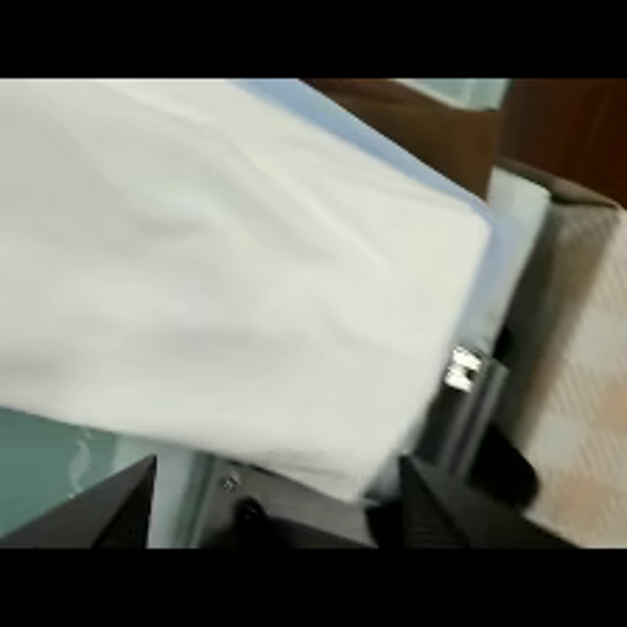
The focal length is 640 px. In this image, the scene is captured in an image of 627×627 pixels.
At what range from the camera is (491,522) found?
14.4 centimetres

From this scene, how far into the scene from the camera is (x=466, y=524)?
14.6 cm

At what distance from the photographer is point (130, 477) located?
174mm

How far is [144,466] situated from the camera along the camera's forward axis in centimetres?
18.2

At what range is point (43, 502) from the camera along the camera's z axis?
0.414 meters

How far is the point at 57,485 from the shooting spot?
413 millimetres

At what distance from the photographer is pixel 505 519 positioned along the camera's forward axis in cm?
14.6
